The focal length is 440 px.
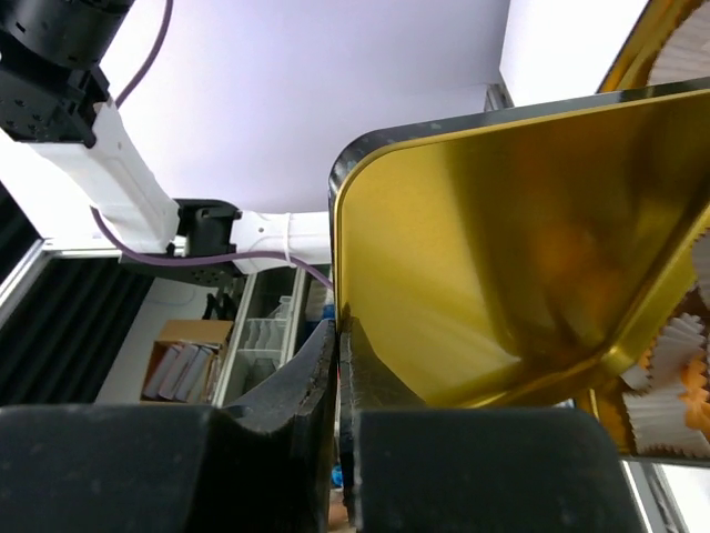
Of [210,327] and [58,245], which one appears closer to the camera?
[58,245]

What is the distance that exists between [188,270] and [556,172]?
0.441 meters

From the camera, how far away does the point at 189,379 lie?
2.224 metres

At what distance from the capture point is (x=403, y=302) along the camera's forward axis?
16.7 cm

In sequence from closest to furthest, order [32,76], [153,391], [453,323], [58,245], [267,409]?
[267,409] → [453,323] → [32,76] → [58,245] → [153,391]

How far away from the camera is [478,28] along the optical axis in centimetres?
60.9

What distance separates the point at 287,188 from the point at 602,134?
73.0 centimetres

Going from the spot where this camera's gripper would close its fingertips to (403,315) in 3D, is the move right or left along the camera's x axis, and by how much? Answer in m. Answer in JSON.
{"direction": "right", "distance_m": 0.023}

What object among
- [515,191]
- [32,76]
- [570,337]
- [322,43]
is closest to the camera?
[515,191]

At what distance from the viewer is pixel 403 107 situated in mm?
703

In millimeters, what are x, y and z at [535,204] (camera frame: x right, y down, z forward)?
(65, -24, 161)

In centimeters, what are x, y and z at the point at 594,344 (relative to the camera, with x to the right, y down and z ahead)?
(13.2, 4.2, 24.3)

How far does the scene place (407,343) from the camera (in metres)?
0.181

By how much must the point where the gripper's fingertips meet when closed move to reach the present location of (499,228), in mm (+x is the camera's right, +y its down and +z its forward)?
(58, -35, 14)

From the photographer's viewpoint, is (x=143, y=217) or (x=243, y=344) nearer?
(x=143, y=217)

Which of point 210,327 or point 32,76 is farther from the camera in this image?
point 210,327

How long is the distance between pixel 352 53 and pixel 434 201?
58.2 centimetres

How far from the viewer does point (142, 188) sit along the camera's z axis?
427 millimetres

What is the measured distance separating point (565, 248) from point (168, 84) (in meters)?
0.696

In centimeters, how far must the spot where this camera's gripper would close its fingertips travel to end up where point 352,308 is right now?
0.9

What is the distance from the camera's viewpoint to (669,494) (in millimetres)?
242

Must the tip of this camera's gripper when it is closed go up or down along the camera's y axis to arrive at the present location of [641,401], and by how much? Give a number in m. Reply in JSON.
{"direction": "down", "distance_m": 0.052}

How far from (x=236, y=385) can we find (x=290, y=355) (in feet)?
1.024

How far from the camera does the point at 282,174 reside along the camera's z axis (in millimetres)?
813

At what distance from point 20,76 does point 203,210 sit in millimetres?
243

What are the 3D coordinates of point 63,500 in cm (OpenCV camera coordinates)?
(-2.0, 1.6, 3.0)

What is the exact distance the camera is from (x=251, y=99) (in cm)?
70.3
